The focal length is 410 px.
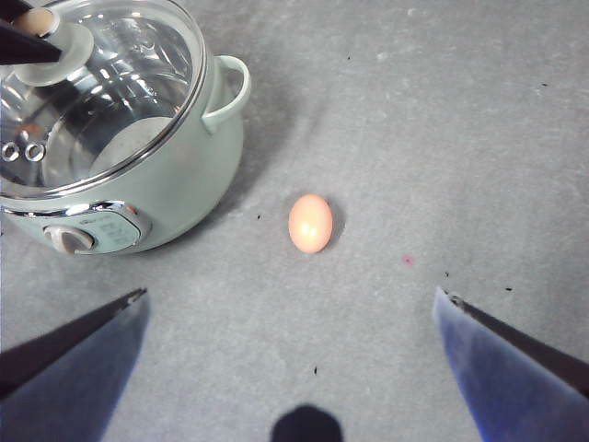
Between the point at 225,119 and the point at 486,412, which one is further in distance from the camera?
the point at 225,119

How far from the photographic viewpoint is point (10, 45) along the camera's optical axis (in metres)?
0.30

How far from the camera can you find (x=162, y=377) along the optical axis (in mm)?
381

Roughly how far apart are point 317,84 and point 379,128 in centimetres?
10.1

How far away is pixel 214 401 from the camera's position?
1.197 ft

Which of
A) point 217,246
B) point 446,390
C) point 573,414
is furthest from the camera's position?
point 217,246

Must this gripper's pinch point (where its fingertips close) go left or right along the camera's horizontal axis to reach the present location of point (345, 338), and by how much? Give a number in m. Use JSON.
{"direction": "right", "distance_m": 0.039}

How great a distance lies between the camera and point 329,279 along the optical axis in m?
0.40

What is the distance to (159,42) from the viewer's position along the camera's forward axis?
16.18 inches

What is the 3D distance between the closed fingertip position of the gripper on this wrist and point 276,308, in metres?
0.27

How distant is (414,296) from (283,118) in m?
0.25

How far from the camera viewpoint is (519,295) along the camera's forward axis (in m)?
0.37

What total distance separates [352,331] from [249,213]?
0.16m

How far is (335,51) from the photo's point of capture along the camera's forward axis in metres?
0.53

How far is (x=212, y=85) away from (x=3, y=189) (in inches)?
7.48

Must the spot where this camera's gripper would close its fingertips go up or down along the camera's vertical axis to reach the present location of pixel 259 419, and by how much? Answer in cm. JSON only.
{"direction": "down", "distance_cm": 14.3}

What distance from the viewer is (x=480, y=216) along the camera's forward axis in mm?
402

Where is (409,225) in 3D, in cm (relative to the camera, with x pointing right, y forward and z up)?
(10.6, 41.0, -0.5)

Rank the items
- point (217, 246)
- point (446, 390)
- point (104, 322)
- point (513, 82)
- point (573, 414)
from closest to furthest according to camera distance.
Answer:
point (573, 414) < point (104, 322) < point (446, 390) < point (217, 246) < point (513, 82)

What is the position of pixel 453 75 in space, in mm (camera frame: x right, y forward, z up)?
(175, 482, 167)

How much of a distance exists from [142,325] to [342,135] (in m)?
0.38

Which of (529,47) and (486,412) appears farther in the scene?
(529,47)

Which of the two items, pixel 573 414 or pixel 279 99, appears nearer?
pixel 573 414

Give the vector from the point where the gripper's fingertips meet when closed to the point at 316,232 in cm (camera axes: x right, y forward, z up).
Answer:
(1.3, 25.0, 1.4)

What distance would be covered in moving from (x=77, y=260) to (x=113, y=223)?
0.13 metres

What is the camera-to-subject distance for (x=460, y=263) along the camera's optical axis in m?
0.39

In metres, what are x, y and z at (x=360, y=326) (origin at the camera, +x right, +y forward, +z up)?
(0.053, 0.374, -0.096)
